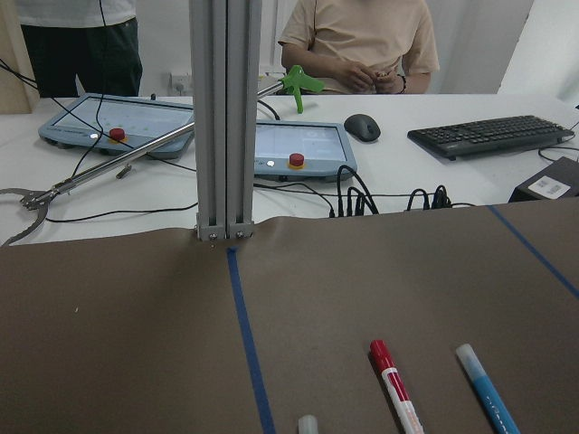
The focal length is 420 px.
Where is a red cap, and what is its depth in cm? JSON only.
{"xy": [383, 359], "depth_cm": 39.4}
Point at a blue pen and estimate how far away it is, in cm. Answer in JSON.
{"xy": [498, 410], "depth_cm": 36.4}
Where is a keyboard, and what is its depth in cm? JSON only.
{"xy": [523, 133], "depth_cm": 105.4}
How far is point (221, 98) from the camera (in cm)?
40.4
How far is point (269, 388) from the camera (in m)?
0.373
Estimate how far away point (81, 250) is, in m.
0.484
